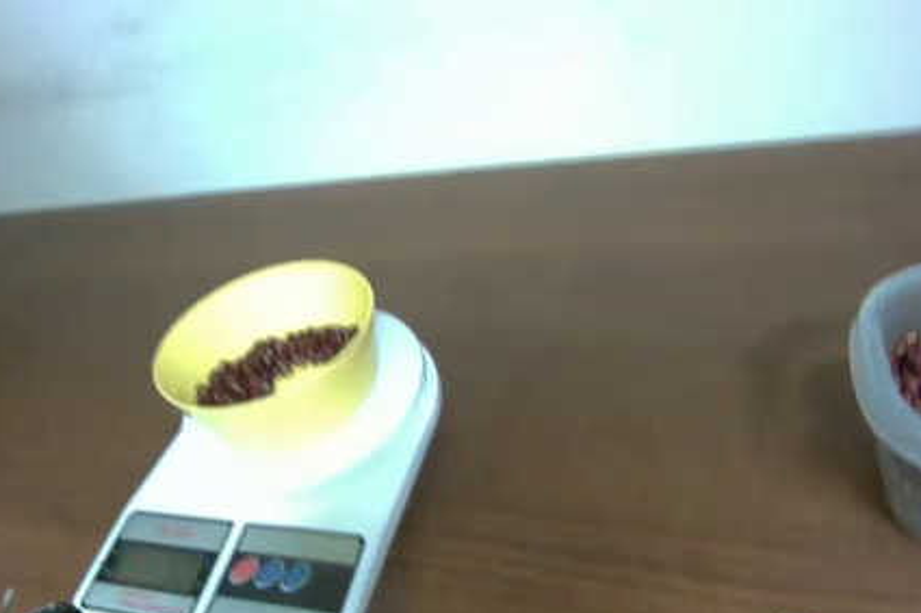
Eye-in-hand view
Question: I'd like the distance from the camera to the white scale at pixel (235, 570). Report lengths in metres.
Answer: 0.335 metres

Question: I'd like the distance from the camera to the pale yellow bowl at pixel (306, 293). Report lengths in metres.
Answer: 0.411 metres

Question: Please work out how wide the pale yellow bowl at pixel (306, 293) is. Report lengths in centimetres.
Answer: 11.9 centimetres

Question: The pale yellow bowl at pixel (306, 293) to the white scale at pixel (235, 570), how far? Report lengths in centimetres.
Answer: 16.3 centimetres

